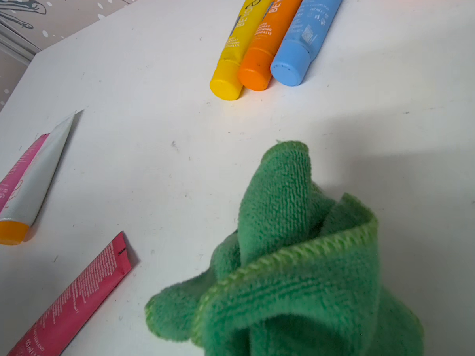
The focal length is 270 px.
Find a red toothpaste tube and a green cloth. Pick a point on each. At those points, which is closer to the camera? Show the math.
Red toothpaste tube: at (46, 338), depth ~ 20.1 cm
Green cloth: at (313, 287), depth ~ 5.8 cm
Compare the depths: 5.8 < 20.1
Closer to the camera: green cloth
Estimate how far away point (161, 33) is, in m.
0.340
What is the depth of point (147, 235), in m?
0.206
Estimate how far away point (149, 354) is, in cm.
17.2
